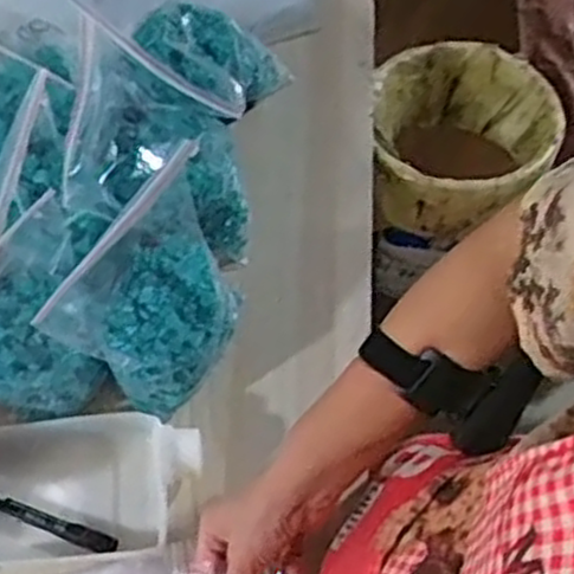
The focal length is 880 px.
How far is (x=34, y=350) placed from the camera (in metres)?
0.616

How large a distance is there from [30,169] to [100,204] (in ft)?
0.299

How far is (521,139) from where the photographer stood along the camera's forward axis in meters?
0.892

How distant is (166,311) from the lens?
2.041 ft

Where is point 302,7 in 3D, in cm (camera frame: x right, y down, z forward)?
(1.3, -25.0, 80.8)

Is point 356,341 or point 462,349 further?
point 356,341

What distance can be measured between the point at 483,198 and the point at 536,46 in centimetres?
37.0

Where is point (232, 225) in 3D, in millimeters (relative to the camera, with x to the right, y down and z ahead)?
(-44, -49, 710)

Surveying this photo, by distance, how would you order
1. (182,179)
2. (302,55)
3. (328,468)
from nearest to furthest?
(328,468) → (182,179) → (302,55)

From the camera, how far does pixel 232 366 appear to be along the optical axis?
698mm

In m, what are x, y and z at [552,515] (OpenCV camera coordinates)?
(0.091, 0.079, 0.308)

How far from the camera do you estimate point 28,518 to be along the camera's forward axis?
2.090ft

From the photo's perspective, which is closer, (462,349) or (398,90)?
(462,349)

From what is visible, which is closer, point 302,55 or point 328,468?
point 328,468

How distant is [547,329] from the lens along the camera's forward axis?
0.429m

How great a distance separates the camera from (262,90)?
2.514 ft

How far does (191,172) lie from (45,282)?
0.448 ft

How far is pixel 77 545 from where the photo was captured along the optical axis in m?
0.632

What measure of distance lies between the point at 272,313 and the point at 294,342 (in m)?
0.030

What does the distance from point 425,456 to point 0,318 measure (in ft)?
1.030

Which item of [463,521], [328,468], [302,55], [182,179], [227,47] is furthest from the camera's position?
[302,55]

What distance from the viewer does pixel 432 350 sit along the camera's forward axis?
0.504 metres

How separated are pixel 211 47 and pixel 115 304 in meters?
0.224
